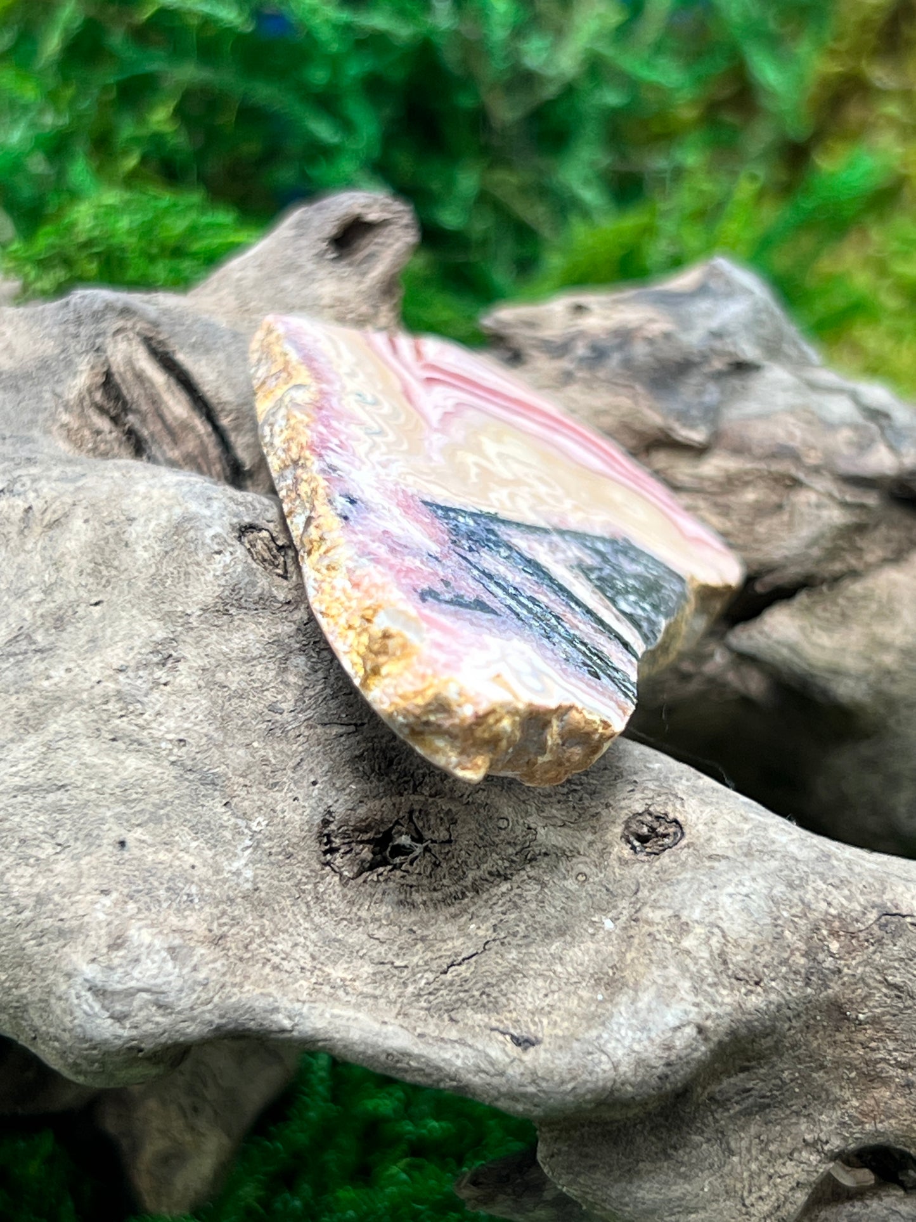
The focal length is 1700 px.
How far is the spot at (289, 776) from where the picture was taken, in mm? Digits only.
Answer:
127
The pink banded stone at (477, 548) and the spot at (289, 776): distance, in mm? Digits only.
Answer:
23
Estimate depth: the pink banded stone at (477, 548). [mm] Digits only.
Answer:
132
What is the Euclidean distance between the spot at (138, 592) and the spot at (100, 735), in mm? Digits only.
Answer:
13
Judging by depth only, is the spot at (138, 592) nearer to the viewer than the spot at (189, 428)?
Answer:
yep
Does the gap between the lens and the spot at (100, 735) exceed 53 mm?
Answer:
yep
